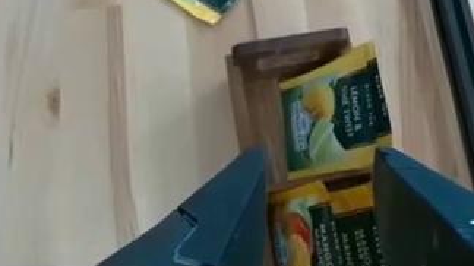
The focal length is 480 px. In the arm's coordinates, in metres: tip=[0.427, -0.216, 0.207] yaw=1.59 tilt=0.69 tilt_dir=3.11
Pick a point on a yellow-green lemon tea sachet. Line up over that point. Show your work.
Yellow-green lemon tea sachet: at (337, 123)
Going straight down, the gripper lands at: (290, 223)
Offset right in the picture ≈ 0.027 m
Offset up in the picture ≈ 0.056 m
Picture right, in the arm's axes = (cos(yaw), sin(yaw)) = (cos(1.59), sin(1.59)) = (-0.019, 1.000)
Picture up, in the arm's axes = (-sin(yaw), cos(yaw)) = (-1.000, -0.019)
Move = offset right × picture right + offset up × picture up = 0.027 × (-0.019, 1.000) + 0.056 × (-1.000, -0.019) = (-0.057, 0.026) m
New position = tip + move = (0.427, -0.216) + (-0.057, 0.026) = (0.370, -0.190) m
Distance to move = √((-0.057)² + 0.026²) = 0.063 m
Lined up before the move (within 0.02 m)? 0.063 ≥ 0.02, so no
